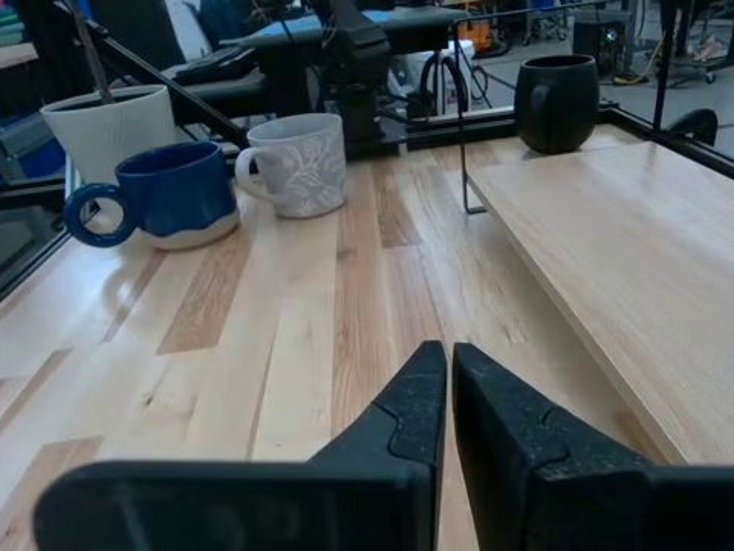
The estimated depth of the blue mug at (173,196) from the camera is 50.6 cm.
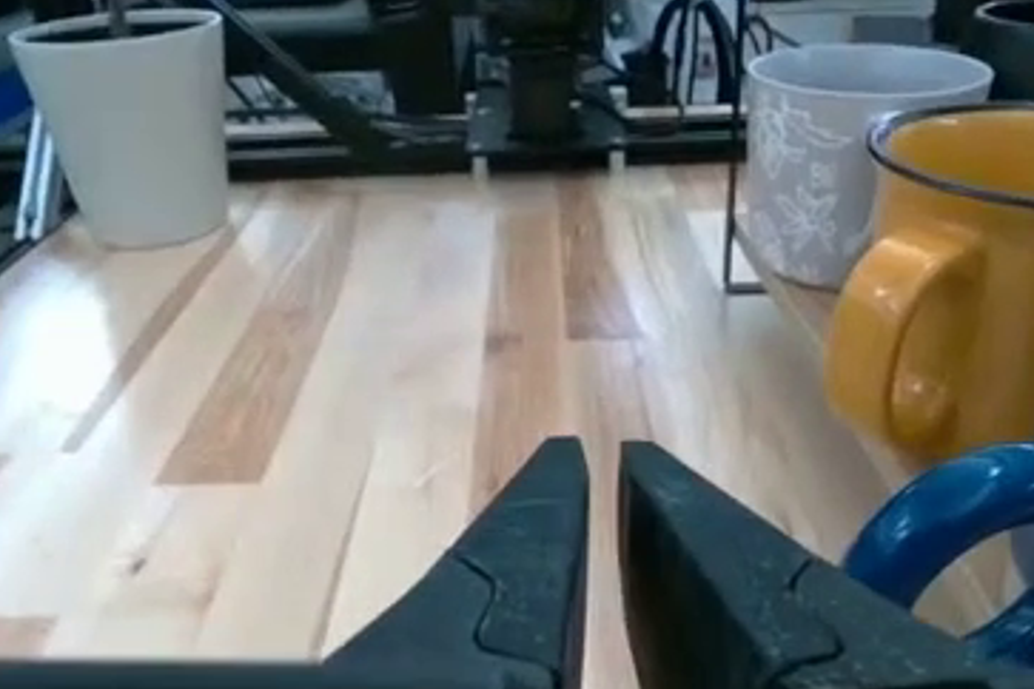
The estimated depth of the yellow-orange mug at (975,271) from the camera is 26.7 cm.
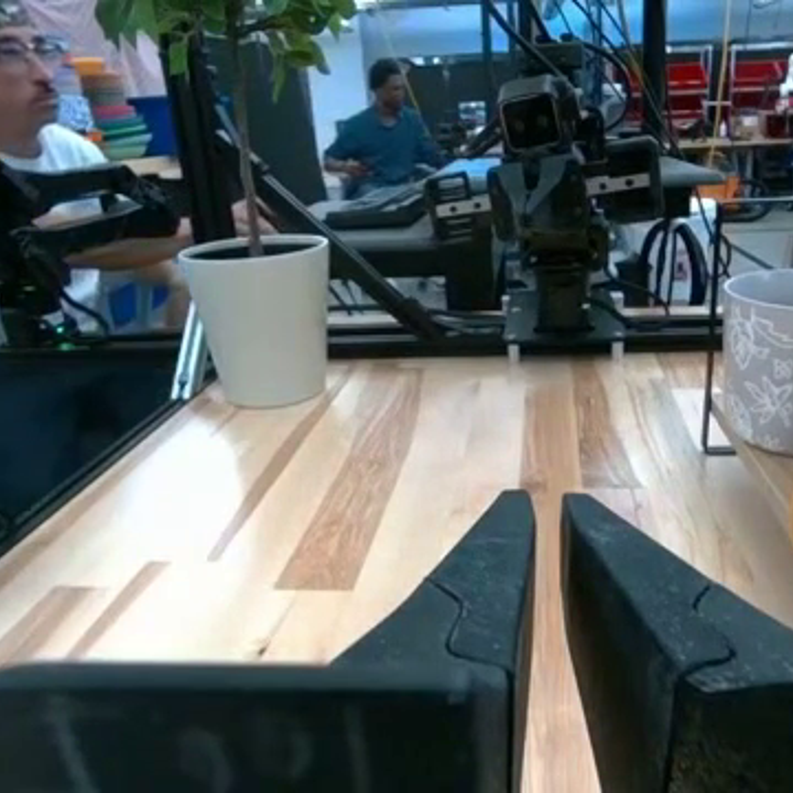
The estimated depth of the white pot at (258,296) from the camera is 63.8 cm.
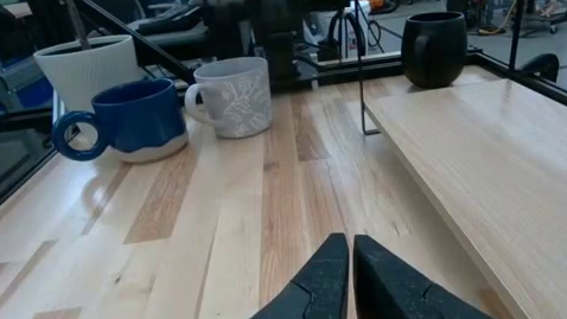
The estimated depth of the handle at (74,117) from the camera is 50.6 cm.
